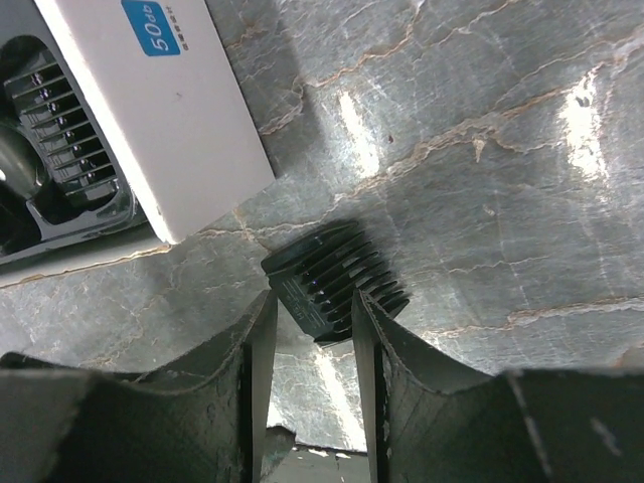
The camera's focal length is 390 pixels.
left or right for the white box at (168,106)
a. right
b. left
b
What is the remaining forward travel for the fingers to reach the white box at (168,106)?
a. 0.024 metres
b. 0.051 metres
a
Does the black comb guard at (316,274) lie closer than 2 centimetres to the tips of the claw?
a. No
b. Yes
b
